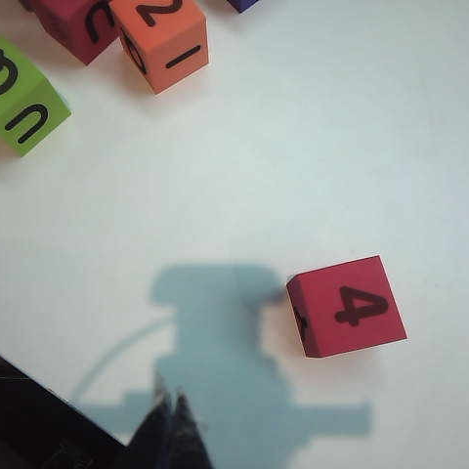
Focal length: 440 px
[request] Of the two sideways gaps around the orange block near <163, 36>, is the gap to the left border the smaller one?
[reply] yes
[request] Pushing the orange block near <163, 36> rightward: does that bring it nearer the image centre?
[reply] yes
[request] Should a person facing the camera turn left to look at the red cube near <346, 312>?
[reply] yes
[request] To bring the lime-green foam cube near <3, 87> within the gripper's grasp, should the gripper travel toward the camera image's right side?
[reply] no
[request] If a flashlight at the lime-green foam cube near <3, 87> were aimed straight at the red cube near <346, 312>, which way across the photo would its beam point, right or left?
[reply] right
